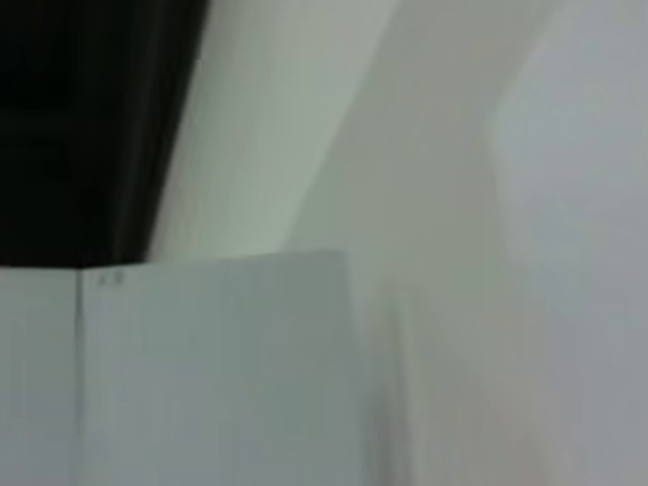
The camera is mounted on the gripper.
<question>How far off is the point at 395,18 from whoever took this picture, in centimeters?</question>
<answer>Estimated at 134 centimeters.</answer>
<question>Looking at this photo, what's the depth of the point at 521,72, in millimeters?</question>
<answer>Around 1038 millimeters.</answer>
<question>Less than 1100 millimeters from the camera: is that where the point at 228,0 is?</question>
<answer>no</answer>
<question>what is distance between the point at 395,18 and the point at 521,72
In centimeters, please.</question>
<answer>Roughly 33 centimeters.</answer>
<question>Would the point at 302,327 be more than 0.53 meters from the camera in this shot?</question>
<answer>yes</answer>
